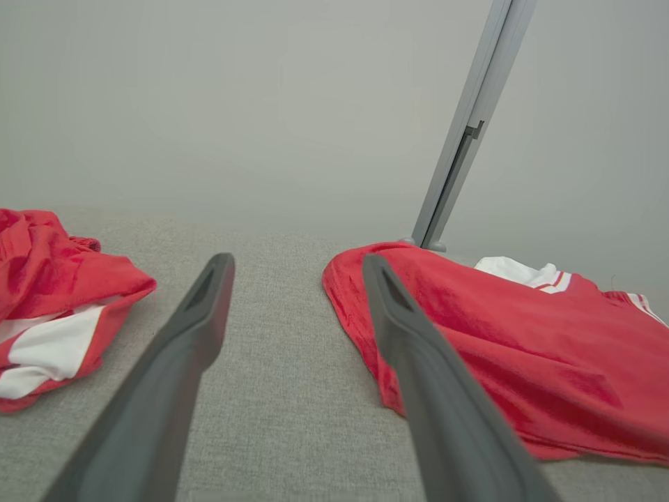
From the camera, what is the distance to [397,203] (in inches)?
28.62

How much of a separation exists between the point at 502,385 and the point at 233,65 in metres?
0.619

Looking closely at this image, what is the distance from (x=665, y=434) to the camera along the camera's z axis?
8.43 inches

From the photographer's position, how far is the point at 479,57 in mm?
594

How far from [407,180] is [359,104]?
0.178 m

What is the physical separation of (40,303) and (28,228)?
0.244 ft

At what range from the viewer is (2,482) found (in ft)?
0.491

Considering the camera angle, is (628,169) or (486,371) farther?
(628,169)

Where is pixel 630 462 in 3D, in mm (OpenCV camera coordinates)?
(192, 138, 229)

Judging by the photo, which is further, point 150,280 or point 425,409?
point 150,280

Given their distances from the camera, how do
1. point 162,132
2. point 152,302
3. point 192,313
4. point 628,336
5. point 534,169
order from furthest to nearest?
point 534,169, point 162,132, point 628,336, point 152,302, point 192,313

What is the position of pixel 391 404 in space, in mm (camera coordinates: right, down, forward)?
(37, 99, 225)

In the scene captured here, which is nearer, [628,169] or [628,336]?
[628,336]

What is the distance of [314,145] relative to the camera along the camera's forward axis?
0.659m

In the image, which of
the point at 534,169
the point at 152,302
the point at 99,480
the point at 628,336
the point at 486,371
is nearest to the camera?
the point at 99,480

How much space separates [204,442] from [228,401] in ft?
0.089

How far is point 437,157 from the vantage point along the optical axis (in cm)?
68.1

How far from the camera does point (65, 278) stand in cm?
21.9

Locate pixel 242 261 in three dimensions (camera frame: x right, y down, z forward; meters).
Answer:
(-0.094, 0.011, 0.344)

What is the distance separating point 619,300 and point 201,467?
46.8 centimetres

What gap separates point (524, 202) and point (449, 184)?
161mm

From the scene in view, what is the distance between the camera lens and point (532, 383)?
217mm

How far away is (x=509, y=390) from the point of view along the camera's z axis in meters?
0.220
